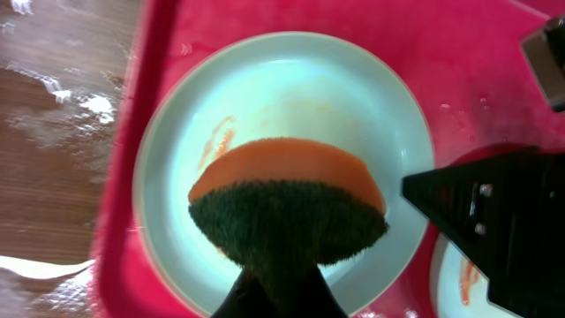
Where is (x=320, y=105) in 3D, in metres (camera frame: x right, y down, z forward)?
(0.025, -0.036, 0.190)

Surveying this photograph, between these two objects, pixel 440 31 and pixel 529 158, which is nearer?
pixel 529 158

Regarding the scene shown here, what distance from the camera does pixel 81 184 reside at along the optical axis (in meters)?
0.167

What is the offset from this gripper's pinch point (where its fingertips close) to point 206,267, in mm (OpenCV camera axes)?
(-50, 37, 93)

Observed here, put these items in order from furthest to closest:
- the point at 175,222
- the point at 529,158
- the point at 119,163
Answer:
the point at 175,222
the point at 119,163
the point at 529,158

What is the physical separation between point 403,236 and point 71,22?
0.250m

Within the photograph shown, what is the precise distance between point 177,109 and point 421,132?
0.546ft

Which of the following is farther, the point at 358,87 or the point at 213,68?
the point at 358,87

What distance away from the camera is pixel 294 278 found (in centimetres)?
6.7

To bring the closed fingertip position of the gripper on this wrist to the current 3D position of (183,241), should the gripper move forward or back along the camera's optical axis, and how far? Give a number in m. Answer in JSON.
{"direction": "forward", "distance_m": 0.088}

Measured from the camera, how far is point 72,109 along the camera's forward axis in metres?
0.161

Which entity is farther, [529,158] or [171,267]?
[171,267]

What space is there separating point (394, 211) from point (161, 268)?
0.540 ft

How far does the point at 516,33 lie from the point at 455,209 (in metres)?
0.157

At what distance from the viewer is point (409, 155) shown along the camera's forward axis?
207mm

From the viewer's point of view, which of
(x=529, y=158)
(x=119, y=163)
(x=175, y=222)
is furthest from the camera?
(x=175, y=222)

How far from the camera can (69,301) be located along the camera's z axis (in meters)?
0.175

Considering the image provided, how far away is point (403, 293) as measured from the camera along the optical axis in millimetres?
226

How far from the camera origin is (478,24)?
205 millimetres

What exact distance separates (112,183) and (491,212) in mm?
196

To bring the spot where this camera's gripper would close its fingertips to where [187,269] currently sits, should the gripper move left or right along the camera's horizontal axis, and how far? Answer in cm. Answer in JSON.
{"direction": "left", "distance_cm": 6.1}

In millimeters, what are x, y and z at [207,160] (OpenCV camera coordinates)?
(-47, 0, 179)

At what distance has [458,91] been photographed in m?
0.210

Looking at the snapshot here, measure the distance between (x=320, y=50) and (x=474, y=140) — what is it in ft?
0.461

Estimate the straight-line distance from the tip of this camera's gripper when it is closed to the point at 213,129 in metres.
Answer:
0.107

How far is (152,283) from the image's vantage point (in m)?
0.183

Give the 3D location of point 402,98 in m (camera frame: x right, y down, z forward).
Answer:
(0.083, -0.042, 0.198)
